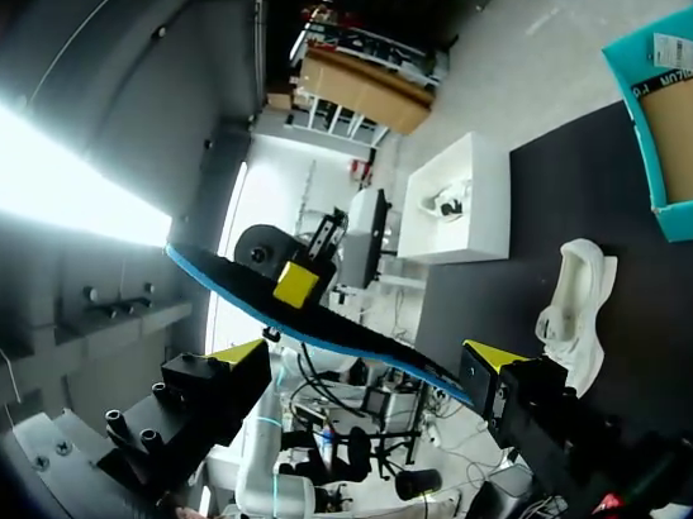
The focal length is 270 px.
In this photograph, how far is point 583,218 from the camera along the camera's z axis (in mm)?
363

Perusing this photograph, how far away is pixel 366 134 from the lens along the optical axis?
491.5cm

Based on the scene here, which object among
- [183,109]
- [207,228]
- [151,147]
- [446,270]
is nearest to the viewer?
[446,270]

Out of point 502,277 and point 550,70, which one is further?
point 550,70

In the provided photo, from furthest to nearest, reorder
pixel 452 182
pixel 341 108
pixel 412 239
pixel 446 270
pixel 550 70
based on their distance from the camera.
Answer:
pixel 341 108
pixel 550 70
pixel 412 239
pixel 446 270
pixel 452 182

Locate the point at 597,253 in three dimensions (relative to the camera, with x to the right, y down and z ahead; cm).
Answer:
(38.8, -0.5, 28.0)

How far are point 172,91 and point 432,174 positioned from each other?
3.638 meters

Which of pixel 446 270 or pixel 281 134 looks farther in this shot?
pixel 281 134

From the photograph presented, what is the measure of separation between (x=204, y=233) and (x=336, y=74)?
3.518 meters

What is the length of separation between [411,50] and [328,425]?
4.240 m

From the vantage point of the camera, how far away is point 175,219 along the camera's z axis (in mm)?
3895

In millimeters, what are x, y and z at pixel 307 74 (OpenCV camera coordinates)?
(-569, -2433, 2906)

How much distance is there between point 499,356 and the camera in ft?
0.285

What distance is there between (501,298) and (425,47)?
142.47 inches

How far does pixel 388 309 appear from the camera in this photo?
10.497 feet

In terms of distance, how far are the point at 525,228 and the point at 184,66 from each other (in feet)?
13.399

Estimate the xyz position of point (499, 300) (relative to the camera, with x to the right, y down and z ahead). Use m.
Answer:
(0.371, 0.104, 0.573)

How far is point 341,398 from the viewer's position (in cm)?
216.4

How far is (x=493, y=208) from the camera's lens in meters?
0.560

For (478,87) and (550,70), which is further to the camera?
(478,87)

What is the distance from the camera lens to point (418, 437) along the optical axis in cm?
187.3

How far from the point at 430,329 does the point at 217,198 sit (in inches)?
188.05

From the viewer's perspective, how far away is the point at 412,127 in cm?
339.9
